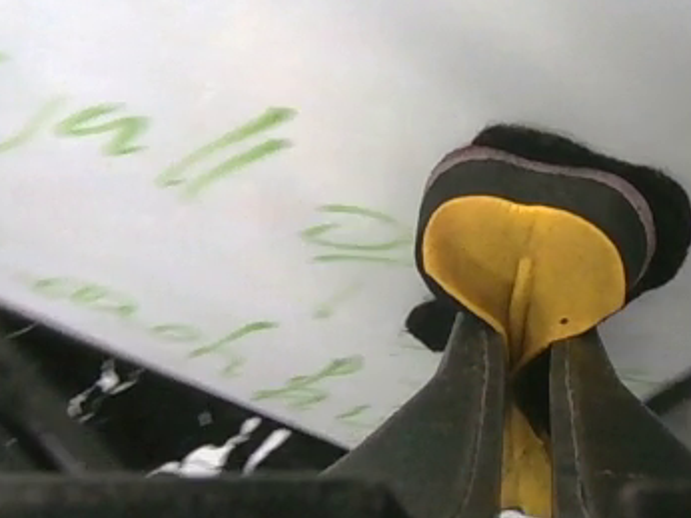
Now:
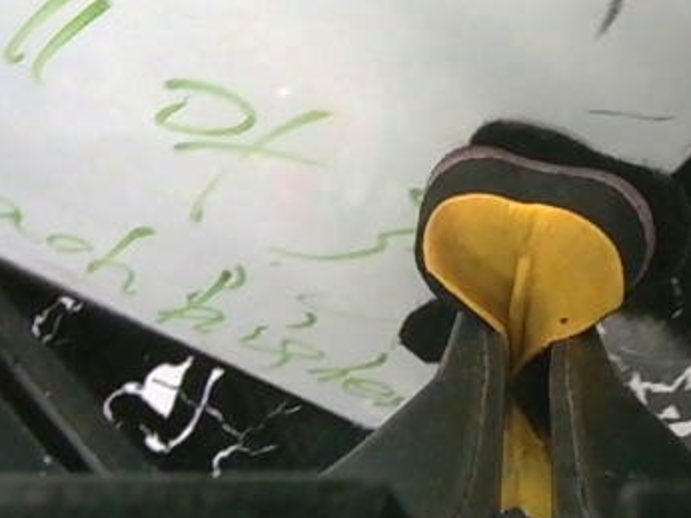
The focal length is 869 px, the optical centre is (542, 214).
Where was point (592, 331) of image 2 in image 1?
on the gripper
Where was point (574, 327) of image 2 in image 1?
on the gripper
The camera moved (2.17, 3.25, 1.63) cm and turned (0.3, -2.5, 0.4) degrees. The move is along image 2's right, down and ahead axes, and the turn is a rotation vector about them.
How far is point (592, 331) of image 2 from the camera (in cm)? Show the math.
Same point in image 1: it moves with the camera, so can't triangulate
Estimated depth ≈ 12.8 cm
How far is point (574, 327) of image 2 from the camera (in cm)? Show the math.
Same point in image 1: it moves with the camera, so can't triangulate
Estimated depth ≈ 12.3 cm
